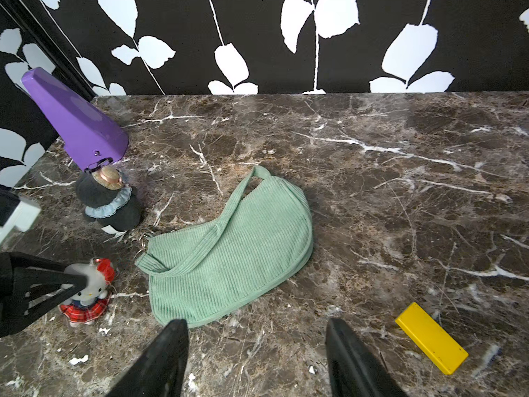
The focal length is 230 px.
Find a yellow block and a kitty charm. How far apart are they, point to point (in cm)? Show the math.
Yellow block: at (431, 342), depth ≈ 24.6 cm
Kitty charm: at (91, 287), depth ≈ 32.9 cm
Offset in the image plane ≈ 41.6 cm
Depth offset = 32.9 - 24.6 = 8.3 cm
Total distance = √(offset in the image plane² + depth offset²) = √(41.6² + 8.3²) = 42.4 cm
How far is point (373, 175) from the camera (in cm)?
38.0
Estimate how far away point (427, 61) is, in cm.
41.5
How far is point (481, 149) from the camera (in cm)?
36.2
